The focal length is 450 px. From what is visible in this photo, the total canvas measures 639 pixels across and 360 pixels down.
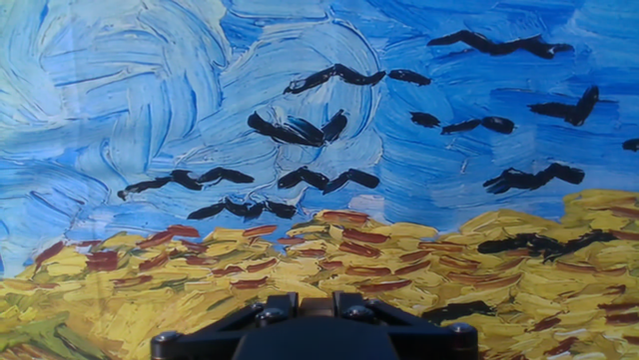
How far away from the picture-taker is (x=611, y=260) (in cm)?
33.3

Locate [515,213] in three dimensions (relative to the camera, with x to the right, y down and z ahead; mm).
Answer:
(141, 28, 330)

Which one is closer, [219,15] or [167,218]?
[219,15]

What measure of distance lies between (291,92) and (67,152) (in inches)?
6.62

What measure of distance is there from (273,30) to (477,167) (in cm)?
17.5

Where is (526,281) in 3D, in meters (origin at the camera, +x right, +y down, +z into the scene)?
(0.152, 0.079, 0.337)

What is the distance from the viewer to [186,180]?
0.332m

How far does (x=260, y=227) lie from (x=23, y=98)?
0.194 metres

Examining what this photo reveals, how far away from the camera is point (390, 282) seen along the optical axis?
1.112 feet

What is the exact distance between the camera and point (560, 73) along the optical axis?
31.5 cm

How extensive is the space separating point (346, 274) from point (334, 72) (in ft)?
0.488

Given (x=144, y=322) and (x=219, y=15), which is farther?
(x=144, y=322)

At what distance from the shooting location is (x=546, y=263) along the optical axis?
335mm

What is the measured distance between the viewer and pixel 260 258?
33.9cm

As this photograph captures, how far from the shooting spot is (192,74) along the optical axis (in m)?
0.322

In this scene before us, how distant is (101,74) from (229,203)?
12.9 centimetres

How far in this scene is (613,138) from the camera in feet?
1.052

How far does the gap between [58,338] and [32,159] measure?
14.0 cm

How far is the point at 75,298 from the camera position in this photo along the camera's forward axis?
347 millimetres

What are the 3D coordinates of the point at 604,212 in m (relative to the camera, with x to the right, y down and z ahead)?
(0.204, 0.027, 0.328)
